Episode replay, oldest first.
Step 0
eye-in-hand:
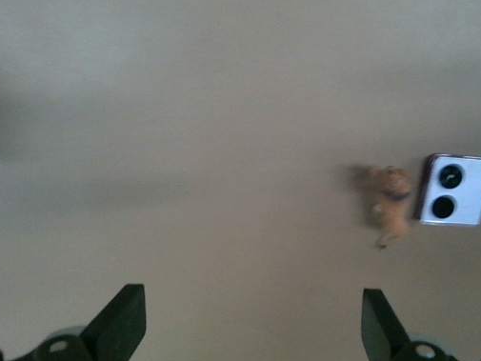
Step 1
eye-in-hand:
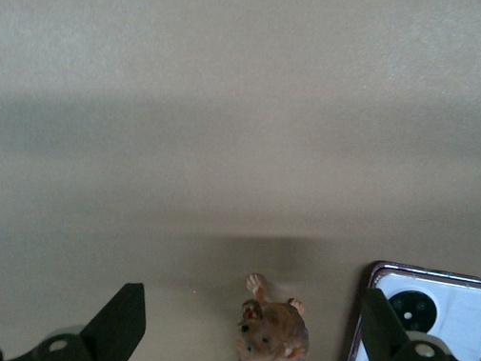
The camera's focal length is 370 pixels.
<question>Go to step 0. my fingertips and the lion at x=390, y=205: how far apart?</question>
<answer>28.5 cm.</answer>
